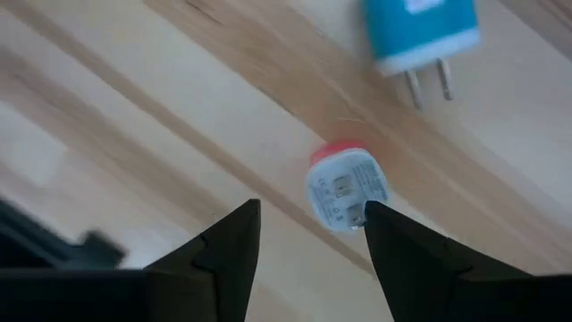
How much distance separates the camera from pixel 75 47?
13.8 cm

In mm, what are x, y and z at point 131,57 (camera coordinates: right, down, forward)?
(-74, -50, 136)

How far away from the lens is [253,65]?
5.19 inches

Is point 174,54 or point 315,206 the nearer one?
point 315,206

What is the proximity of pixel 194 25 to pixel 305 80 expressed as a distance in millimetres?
56

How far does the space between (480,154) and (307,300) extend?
11.7 centimetres

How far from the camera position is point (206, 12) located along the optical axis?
0.13 meters

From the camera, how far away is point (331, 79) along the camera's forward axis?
130 mm

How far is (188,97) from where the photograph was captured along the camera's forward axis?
13.9 cm

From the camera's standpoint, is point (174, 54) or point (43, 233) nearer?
point (174, 54)

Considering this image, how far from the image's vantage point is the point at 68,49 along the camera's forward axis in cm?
13.8

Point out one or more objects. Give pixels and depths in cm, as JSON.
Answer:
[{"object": "blue plug", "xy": [420, 32], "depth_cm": 9.1}]

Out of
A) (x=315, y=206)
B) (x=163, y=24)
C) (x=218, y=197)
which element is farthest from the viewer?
(x=218, y=197)

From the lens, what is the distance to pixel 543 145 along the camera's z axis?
0.13m

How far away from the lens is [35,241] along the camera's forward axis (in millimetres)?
170

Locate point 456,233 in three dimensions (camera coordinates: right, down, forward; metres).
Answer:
(0.085, 0.035, 0.143)

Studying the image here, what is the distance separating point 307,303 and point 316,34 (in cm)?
14.1

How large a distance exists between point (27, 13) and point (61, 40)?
0.02 metres
